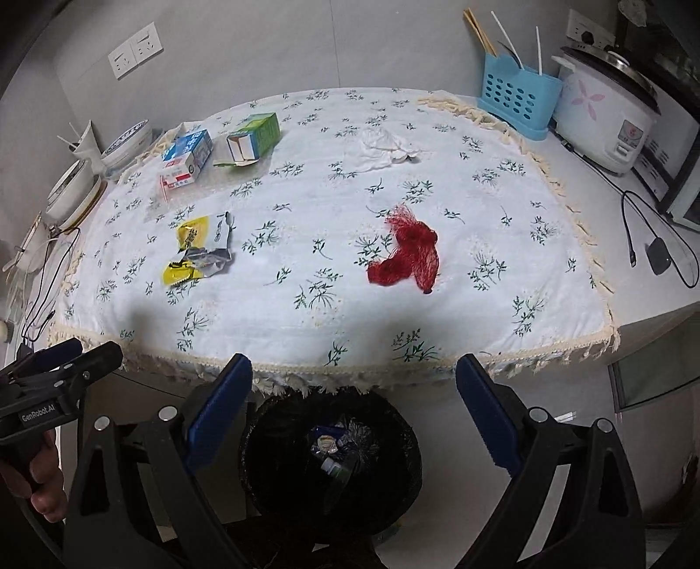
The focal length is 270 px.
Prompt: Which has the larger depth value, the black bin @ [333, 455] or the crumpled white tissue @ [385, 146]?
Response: black bin

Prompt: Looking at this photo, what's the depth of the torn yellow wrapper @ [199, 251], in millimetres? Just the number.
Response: 219

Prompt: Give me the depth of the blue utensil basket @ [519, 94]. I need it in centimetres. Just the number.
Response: 32.9

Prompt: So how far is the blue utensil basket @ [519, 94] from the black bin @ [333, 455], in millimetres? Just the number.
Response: 837

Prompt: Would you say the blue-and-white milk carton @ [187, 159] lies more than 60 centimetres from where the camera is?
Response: No

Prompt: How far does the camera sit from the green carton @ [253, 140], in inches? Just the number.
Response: 12.4

